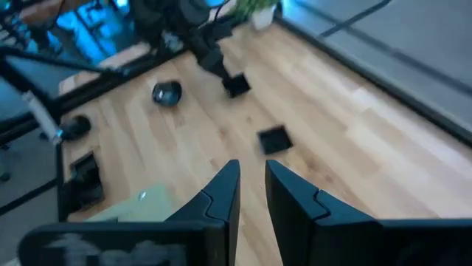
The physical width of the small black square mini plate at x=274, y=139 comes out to 5.8 centimeters.
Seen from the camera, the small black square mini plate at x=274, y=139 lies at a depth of 50.7 centimeters.
